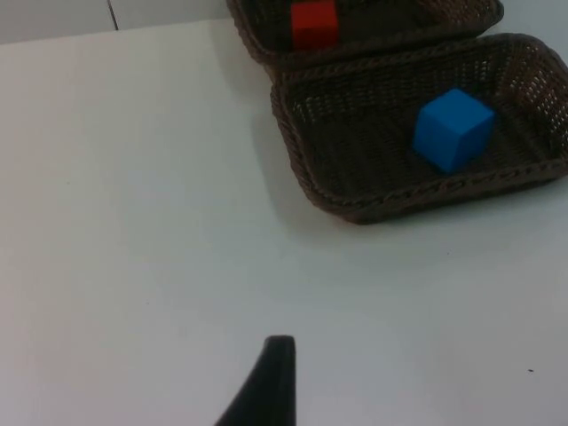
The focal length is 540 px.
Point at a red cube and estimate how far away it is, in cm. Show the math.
Position in the image: (314, 18)
Edges: (292, 26), (337, 23)
Apparent size = √((337 - 292)² + (26 - 23)²) = 45 px
Actual size ≈ 5.0 cm
Distance from the camera = focal length × actual size / apparent size = 540 × 5.0 / 45 = 60.0 cm
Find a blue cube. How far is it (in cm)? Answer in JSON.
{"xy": [454, 126], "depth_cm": 49.5}
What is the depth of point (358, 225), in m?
0.507
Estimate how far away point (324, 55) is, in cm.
56.4
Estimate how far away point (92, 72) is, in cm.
67.3
